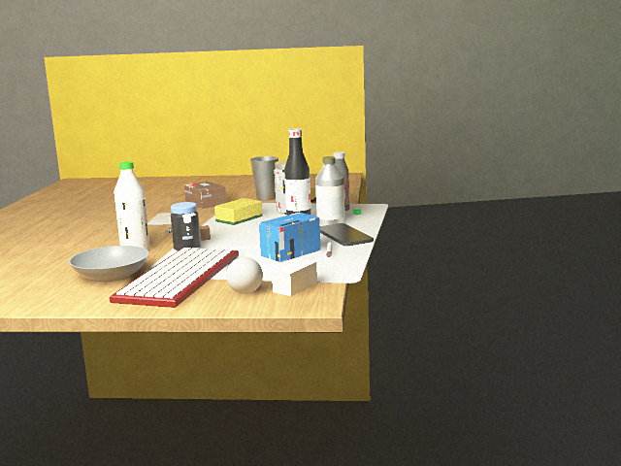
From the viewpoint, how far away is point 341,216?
1776 millimetres

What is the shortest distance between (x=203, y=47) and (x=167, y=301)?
386.9cm

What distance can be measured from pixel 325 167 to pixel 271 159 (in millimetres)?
367

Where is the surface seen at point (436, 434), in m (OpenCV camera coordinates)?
(0.408, 0.653, 2.389)

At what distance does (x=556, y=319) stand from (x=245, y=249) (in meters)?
2.075

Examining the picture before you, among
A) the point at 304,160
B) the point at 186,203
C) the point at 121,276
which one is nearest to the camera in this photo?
the point at 121,276

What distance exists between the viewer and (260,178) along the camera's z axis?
2.036 metres

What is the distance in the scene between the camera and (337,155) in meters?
1.874

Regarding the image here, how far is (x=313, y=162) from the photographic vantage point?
7.871 feet

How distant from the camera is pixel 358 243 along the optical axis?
5.284 feet

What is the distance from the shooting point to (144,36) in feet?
15.804

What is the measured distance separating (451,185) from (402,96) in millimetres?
755

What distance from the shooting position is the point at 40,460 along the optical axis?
7.647ft

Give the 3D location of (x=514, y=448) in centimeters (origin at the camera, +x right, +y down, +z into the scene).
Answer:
(63.7, 67.0, 229.6)

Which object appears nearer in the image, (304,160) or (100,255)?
(100,255)

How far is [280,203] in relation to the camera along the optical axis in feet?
6.193

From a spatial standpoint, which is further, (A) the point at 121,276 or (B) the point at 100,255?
(B) the point at 100,255
